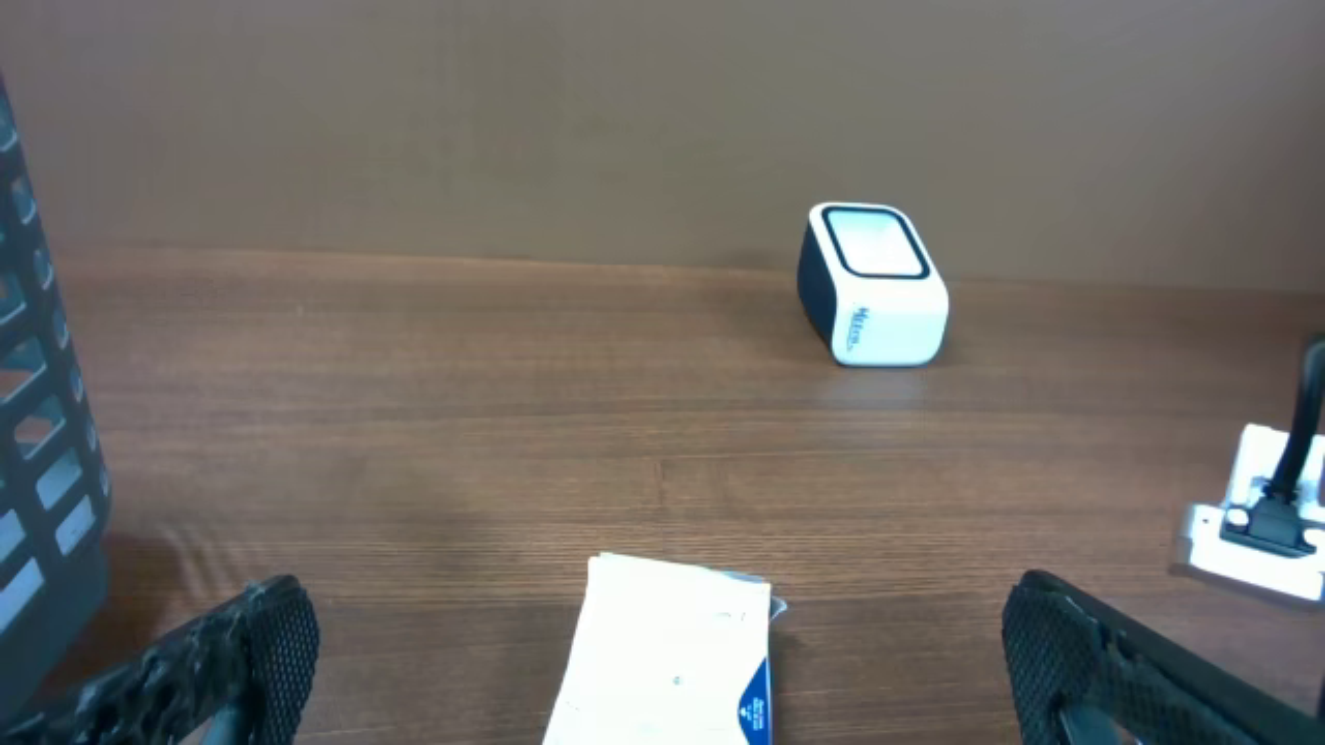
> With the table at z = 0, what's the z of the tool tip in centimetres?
17.2
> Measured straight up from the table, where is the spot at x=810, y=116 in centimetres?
14.2
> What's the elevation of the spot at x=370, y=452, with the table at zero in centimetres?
0.0
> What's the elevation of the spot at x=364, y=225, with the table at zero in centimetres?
2.6
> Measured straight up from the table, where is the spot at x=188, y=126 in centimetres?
10.1
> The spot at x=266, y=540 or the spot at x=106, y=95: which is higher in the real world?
spot at x=106, y=95
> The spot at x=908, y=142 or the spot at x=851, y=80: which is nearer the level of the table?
spot at x=908, y=142
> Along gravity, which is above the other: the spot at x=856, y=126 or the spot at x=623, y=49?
spot at x=623, y=49
